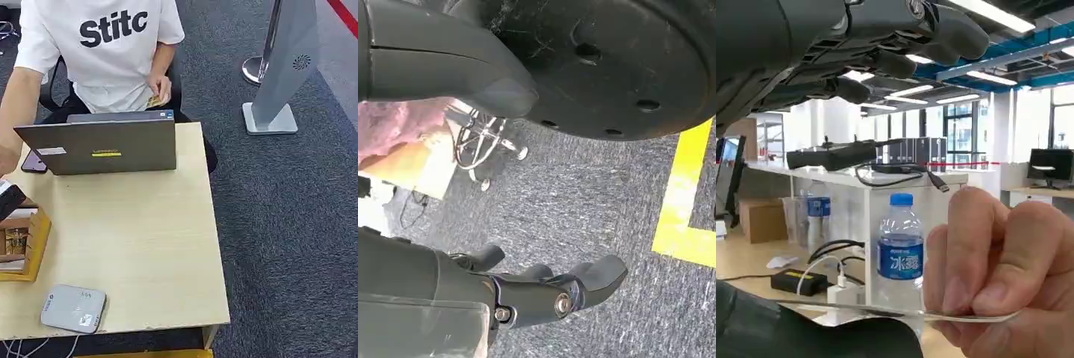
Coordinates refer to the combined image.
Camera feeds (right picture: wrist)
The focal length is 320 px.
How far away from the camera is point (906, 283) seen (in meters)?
0.414

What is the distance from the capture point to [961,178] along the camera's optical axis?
56.1cm

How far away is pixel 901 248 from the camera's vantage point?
1.349 feet

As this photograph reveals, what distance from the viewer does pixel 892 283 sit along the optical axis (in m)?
0.418

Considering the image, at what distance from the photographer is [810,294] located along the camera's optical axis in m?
0.634

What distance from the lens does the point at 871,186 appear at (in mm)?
466

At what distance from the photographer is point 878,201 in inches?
18.31

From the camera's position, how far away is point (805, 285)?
2.111 feet

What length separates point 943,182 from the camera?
50.2 cm

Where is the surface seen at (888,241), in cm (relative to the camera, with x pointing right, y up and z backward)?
(-0.8, -8.1, -41.9)
